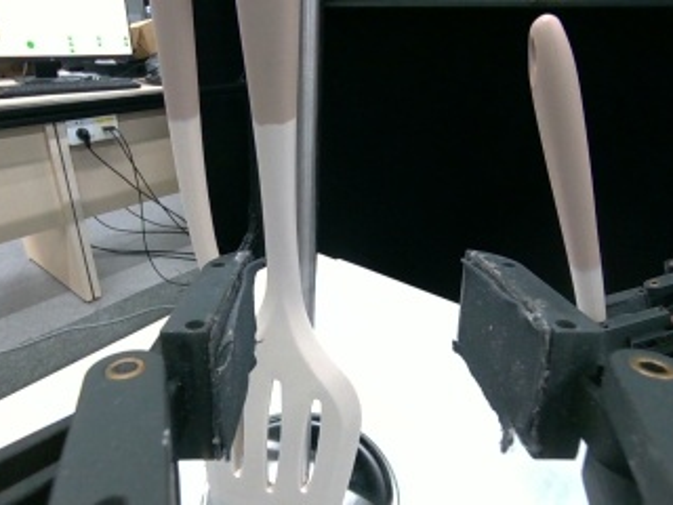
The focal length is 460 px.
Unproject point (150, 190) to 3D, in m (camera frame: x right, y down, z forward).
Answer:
(-0.678, -0.226, 1.635)

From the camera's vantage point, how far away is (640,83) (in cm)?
90.5

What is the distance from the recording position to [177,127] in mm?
190

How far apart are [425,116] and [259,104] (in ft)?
3.641

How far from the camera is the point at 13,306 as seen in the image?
158.6 cm

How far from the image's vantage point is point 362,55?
4.040 feet

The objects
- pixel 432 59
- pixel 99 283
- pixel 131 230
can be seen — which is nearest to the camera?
pixel 432 59

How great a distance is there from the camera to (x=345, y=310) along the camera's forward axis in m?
0.545

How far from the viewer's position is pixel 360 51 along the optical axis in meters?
1.232

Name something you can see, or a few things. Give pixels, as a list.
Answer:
- spatula (291, 348)

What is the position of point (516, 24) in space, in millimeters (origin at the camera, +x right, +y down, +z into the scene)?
(386, -492, 991)

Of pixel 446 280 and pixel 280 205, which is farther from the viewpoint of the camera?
pixel 446 280

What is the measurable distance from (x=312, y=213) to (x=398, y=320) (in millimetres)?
332

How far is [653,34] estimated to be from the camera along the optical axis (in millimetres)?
869

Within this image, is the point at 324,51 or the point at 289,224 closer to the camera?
the point at 289,224

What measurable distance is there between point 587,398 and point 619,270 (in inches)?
44.67

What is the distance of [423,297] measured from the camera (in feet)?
1.902

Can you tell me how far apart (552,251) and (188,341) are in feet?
3.844
